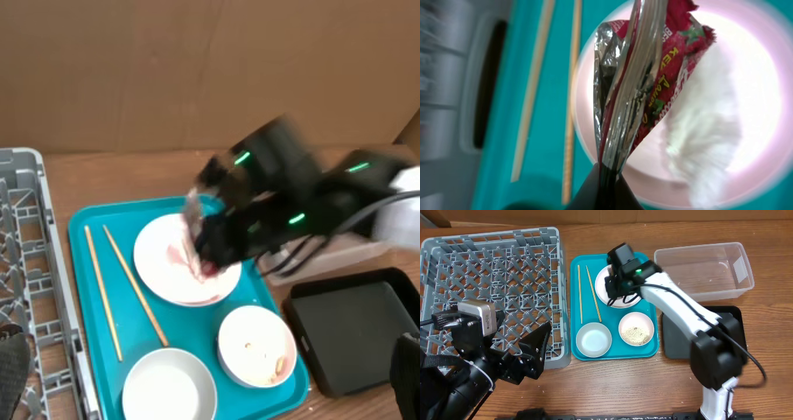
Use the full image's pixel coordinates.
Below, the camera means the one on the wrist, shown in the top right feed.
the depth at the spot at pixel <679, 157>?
18 cm
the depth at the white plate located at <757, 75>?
16 cm
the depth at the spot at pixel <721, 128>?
17 cm
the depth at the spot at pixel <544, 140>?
22 cm
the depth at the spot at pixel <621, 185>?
7 cm
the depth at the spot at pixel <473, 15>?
19 cm
